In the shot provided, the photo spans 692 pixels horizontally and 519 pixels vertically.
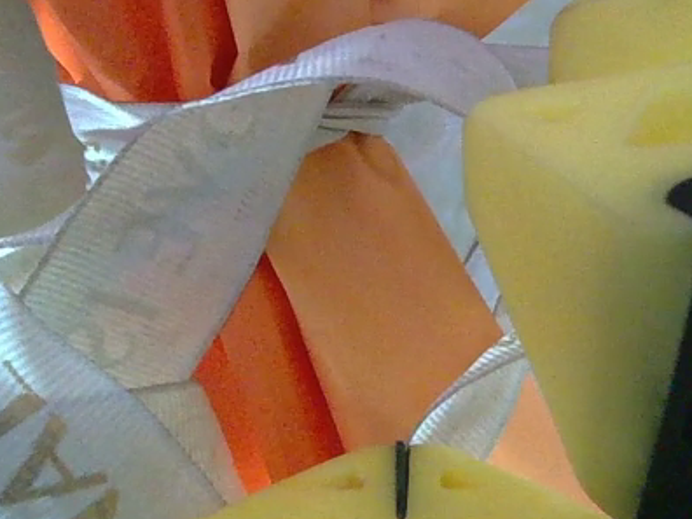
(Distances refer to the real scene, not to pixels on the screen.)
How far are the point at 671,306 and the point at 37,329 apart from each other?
0.208 feet

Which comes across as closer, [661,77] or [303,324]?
[661,77]

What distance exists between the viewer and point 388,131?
0.114 metres

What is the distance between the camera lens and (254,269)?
0.310ft

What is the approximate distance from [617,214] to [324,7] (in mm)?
58

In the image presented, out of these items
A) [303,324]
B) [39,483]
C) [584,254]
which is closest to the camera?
[584,254]

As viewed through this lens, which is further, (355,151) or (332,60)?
(355,151)

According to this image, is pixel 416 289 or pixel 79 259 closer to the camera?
pixel 79 259

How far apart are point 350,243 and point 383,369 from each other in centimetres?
1.9

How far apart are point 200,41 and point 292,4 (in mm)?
13

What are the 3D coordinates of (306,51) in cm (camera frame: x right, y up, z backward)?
(-0.5, 2.5, -8.3)

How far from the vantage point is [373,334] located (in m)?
0.100

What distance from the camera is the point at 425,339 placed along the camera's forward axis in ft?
0.340

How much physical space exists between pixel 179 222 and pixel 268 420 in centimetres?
3.1

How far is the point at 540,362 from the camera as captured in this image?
64 mm

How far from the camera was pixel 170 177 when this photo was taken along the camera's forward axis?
0.084 m

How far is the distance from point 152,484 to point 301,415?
0.080 feet

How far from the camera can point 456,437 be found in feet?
0.330

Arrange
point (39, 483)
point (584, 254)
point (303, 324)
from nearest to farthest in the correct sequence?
1. point (584, 254)
2. point (39, 483)
3. point (303, 324)

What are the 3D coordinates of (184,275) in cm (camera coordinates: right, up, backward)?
(-2.0, -0.2, -8.9)

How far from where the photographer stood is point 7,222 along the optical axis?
0.127m

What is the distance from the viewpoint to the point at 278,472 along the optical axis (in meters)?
0.099

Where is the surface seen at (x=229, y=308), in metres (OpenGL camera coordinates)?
(-0.015, -0.006, -0.094)
